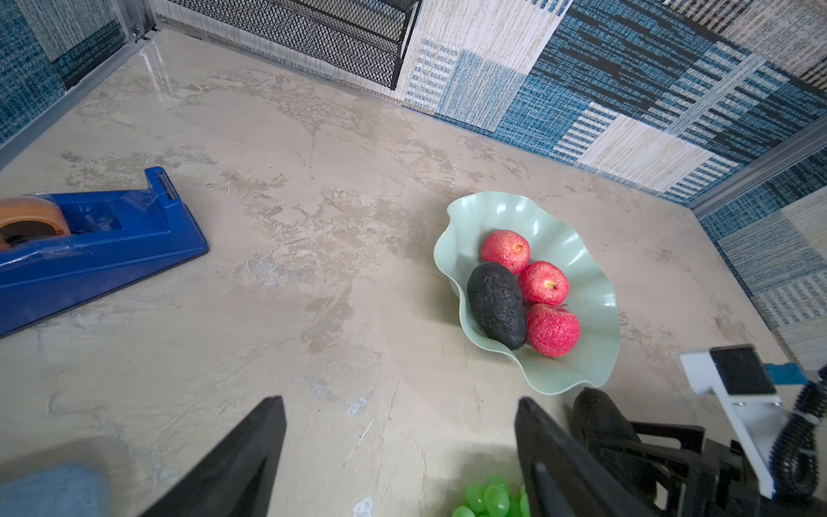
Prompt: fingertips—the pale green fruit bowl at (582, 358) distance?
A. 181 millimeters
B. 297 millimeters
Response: B

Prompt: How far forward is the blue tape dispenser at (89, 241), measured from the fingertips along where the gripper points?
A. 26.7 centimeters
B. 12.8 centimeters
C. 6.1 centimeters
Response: B

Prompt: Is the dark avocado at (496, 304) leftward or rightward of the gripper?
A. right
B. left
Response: A

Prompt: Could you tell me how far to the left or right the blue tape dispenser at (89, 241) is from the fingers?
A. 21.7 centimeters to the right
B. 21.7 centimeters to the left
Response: B

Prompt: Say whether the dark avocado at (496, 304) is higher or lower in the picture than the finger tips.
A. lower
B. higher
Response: B

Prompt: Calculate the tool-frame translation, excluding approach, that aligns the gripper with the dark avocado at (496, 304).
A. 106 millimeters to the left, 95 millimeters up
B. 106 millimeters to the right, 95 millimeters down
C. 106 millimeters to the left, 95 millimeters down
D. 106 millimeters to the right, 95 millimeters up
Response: B

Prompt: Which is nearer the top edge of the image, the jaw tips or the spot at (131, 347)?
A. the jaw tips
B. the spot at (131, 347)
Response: B

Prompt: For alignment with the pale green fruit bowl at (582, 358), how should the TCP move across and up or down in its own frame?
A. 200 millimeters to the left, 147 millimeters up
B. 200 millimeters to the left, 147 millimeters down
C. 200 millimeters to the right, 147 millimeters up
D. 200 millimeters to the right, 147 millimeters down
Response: D

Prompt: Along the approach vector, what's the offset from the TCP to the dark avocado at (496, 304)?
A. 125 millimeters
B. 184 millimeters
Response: B

